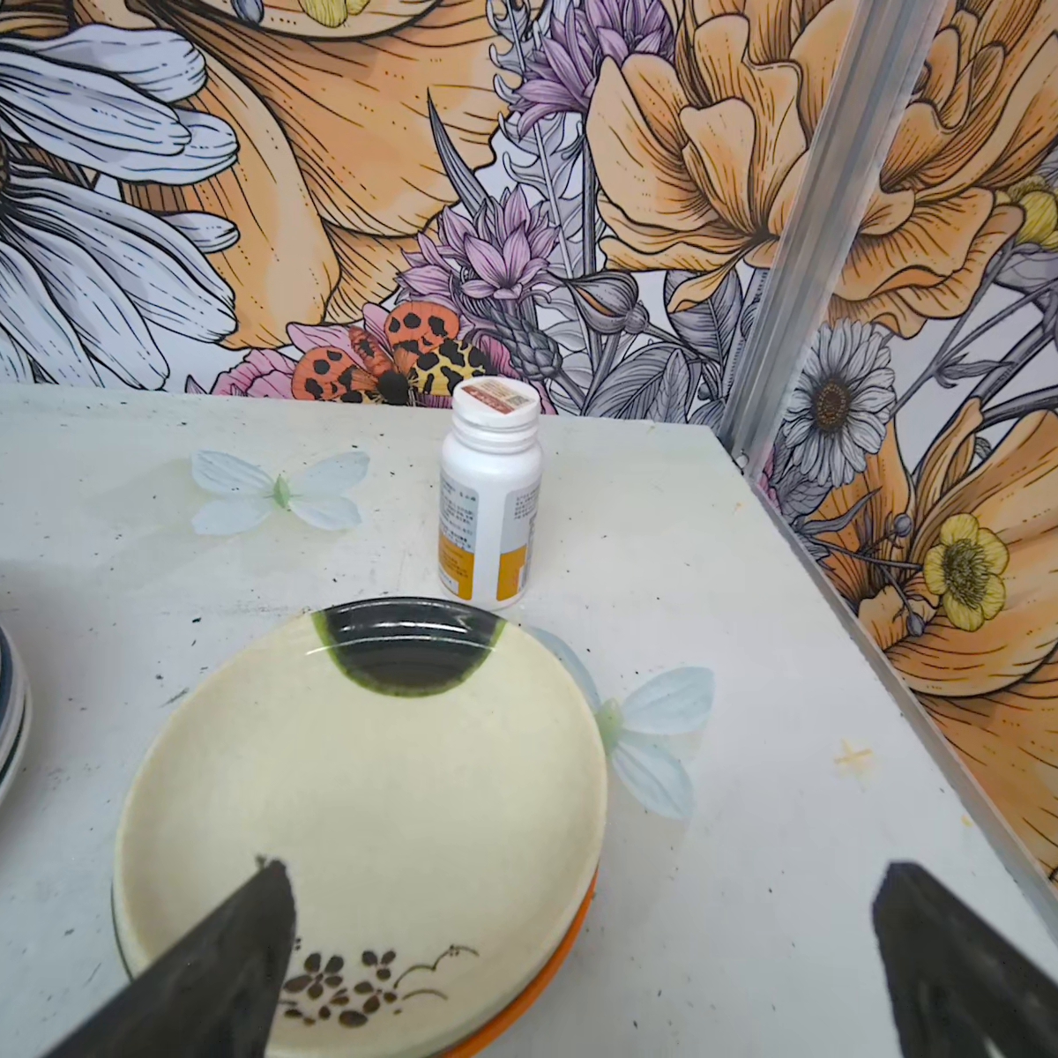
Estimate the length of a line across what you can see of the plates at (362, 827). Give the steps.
Real size ≈ 14.6 cm
Edge pixels: (119, 827), (605, 827)
Apparent size = 605 - 119 = 486 px
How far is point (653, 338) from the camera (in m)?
0.50
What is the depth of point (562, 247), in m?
0.44
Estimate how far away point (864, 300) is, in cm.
43.6
